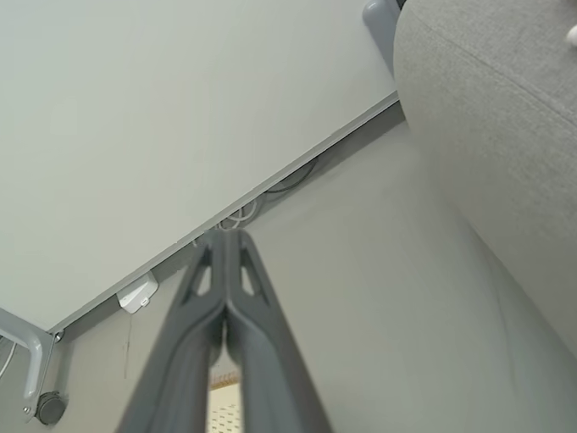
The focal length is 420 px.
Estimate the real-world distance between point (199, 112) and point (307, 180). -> About 0.281 m, straight-line.
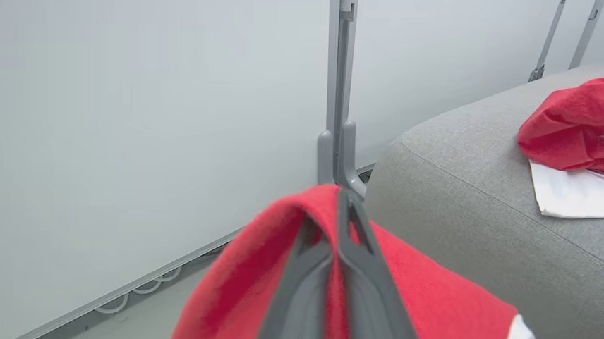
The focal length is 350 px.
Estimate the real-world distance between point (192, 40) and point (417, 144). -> About 0.375 m, straight-line.
